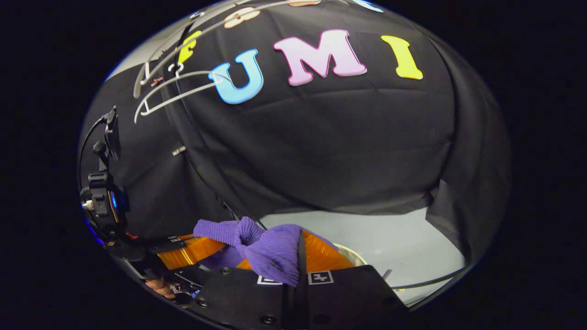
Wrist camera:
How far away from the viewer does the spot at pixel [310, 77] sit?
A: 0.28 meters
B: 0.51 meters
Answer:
B
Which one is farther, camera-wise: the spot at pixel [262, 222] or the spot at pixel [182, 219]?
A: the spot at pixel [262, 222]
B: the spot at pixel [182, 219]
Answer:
A
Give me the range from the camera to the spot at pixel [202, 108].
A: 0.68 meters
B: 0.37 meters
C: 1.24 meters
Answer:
A
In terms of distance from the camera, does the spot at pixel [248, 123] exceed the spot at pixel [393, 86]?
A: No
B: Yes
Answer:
B
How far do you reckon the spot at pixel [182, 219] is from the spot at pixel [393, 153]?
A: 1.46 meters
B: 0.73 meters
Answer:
A
